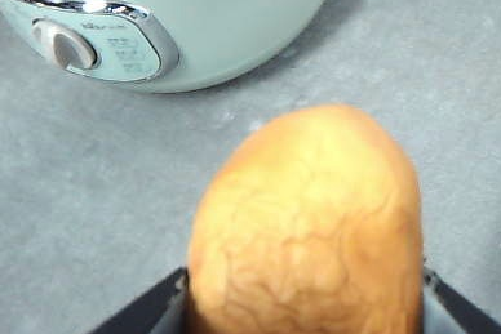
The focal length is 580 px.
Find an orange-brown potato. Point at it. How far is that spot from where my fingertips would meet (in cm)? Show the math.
Where the fingertips would meet: pixel (314, 309), depth ~ 12.3 cm
Orange-brown potato: pixel (306, 254), depth ~ 9.9 cm
Forward = object depth - fingertip depth = 9.9 - 12.3 = -2.4 cm
Right of the fingertips ~ -0.2 cm
Down from the fingertips ~ -1.5 cm
Total distance = sqrt(forward**2 + right**2 + down**2) = sqrt((-2.4)**2 + (-0.2)**2 + (-1.5)**2) = 2.8 cm
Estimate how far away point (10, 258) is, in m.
0.40
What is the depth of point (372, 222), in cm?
10.5
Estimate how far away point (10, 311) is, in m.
0.38
